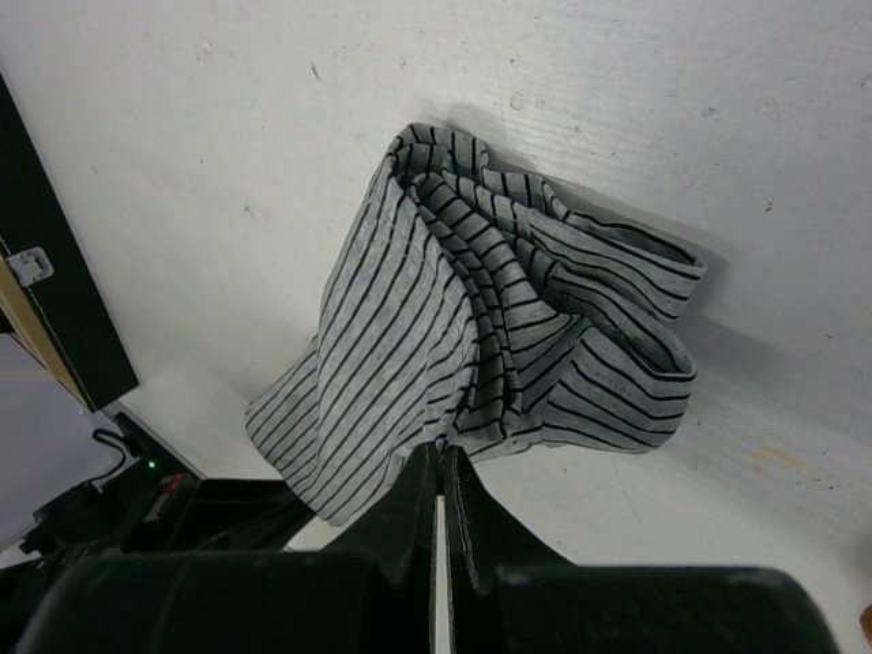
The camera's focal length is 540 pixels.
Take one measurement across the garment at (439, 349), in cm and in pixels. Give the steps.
True size ≈ 11.8 cm
Edge pixels: (324, 288), (633, 453)
Apparent size = √((633 - 324)² + (453 - 288)²) = 350 px
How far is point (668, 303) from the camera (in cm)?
13.6
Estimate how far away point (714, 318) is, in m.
0.14
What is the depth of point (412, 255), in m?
0.16
